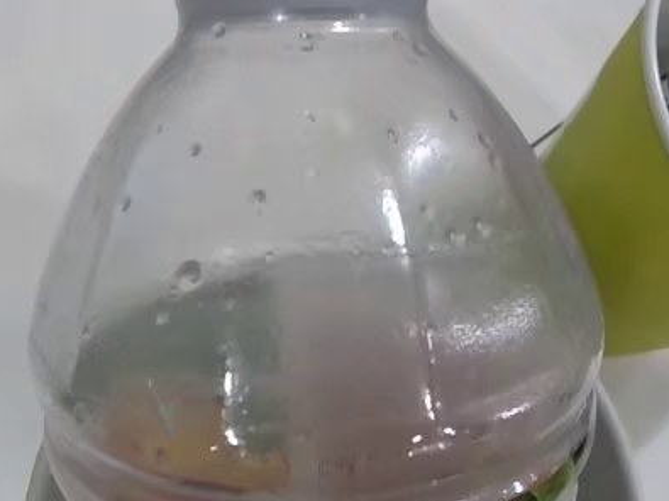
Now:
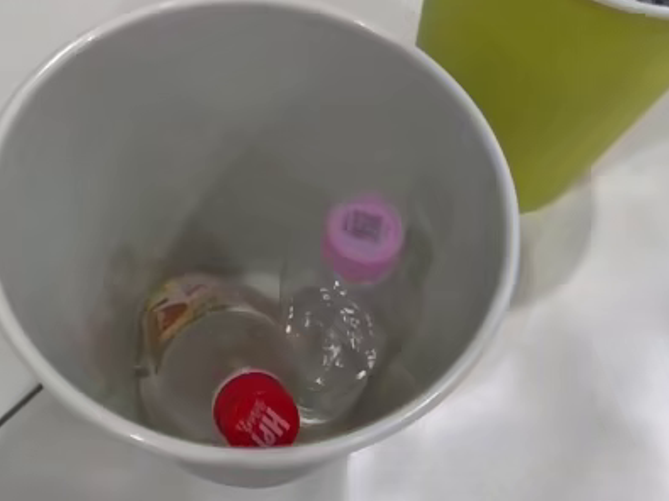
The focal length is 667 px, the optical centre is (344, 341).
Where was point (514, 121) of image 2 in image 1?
[636, 307]
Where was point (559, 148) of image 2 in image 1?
out of view
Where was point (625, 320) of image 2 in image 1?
out of view
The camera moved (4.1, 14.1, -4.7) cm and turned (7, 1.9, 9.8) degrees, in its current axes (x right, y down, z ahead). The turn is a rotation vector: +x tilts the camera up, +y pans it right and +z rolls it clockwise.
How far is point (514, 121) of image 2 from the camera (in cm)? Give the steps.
Same point in image 1: (636, 307)
Lens distortion: small
With the camera's turn undone = (636, 307) rotated by (-7, -1.9, -9.8) degrees = (606, 342)
Shift in y = 342 - 121 = 221 px
Pixels from centre = 342 - 341 = 1 px
Depth = (focal length * move down - pixels from centre * move ahead) / shift = (667 * 14.1 - 1 * (-4.7)) / 221 = (9404.7 - (-4.7)) / 221 = 9409.4 / 221 = 42.6 cm
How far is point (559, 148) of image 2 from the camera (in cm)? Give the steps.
Same point in image 1: out of view, so can't triangulate
Estimated depth: about 44.3 cm
